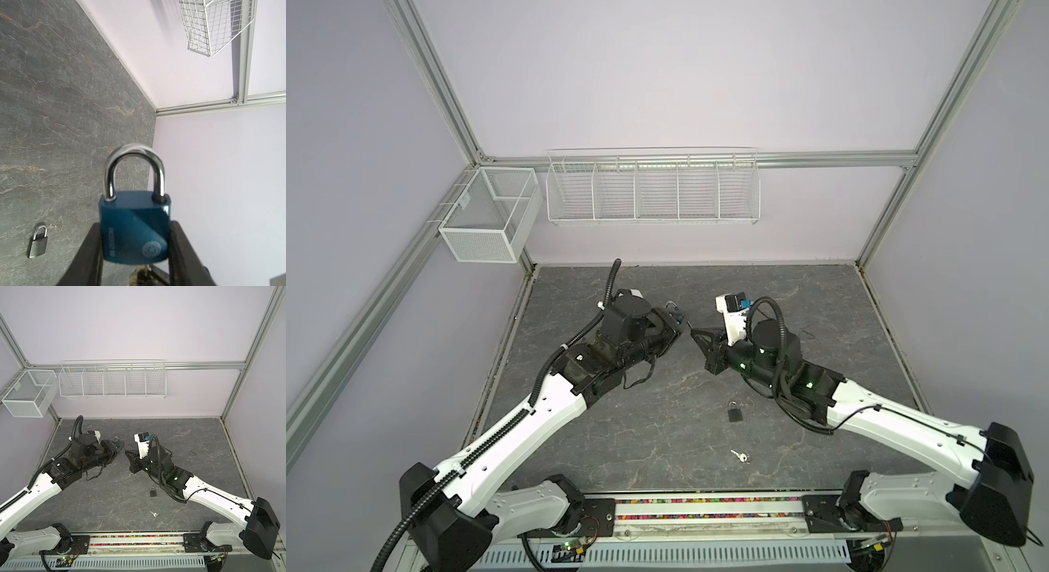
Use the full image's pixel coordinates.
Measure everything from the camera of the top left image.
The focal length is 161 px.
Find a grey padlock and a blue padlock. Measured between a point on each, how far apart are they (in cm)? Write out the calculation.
Grey padlock: at (37, 241), depth ≈ 31.2 cm
Blue padlock: at (134, 233), depth ≈ 8.1 cm
Gap in the image plane ≈ 23.1 cm
Depth gap = 31.2 - 8.1 = 23.1 cm
Straight-line distance = √(gap in the image plane² + depth gap²) = √(23.1² + 23.1²) = 32.7 cm
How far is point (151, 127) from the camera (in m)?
0.809
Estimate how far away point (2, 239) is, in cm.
27.2
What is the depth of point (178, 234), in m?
0.078
